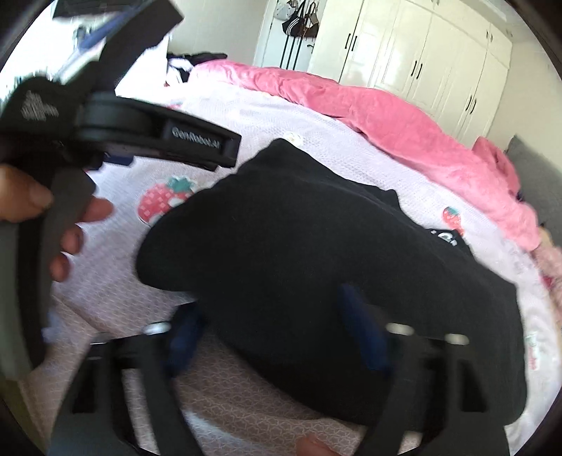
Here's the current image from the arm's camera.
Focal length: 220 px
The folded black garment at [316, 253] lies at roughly 13.5 centimetres from the camera.
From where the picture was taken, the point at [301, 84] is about 54.5 centimetres away.
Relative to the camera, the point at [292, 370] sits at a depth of 8.9 centimetres.
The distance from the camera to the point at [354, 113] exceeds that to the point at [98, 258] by 36.1 centimetres.
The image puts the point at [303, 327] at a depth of 10.2 centimetres.
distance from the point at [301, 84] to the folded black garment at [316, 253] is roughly 61.9 centimetres
